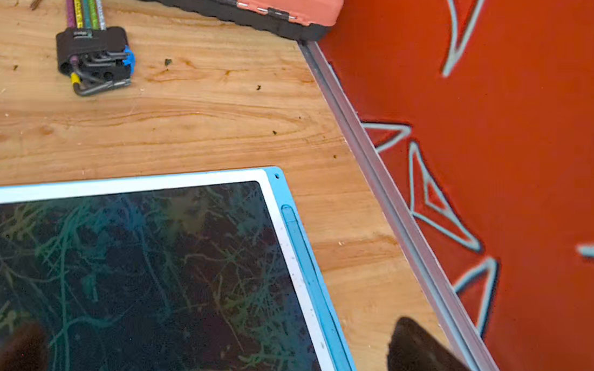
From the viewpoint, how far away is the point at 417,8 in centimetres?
38.8

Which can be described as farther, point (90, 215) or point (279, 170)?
point (279, 170)

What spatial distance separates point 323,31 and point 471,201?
212 millimetres

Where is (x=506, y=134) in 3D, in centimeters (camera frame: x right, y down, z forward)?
(16.6, -4.3, 34.0)

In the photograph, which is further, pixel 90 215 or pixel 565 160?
pixel 565 160

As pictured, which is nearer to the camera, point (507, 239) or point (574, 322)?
point (574, 322)

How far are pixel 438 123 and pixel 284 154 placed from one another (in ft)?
0.541

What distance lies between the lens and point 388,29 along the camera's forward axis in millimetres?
418

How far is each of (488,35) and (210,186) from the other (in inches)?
10.48

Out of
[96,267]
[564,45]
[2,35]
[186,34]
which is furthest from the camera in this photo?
[186,34]

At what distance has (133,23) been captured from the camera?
31.3cm

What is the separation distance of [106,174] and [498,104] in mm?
321

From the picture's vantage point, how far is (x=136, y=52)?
0.297m

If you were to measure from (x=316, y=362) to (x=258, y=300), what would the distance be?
1.85 inches

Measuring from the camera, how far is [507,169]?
343 millimetres

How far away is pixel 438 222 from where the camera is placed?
400 millimetres

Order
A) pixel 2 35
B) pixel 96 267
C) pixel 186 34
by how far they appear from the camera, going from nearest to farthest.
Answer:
1. pixel 96 267
2. pixel 2 35
3. pixel 186 34

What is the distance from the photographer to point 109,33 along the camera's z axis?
10.47 inches

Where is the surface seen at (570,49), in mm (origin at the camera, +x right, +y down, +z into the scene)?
(190, -94, 297)

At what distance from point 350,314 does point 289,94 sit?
191mm

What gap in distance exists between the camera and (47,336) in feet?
0.580

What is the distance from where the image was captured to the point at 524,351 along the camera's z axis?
0.352 m

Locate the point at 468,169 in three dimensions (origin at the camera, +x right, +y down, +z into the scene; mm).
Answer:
(149, -17, 370)
